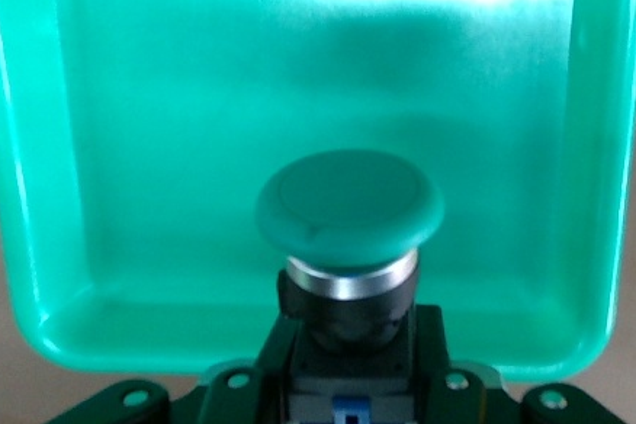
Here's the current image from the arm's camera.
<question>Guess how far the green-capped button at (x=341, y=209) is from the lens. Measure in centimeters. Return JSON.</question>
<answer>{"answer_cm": 11.6}</answer>
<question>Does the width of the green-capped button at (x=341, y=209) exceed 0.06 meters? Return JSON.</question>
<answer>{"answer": false}</answer>
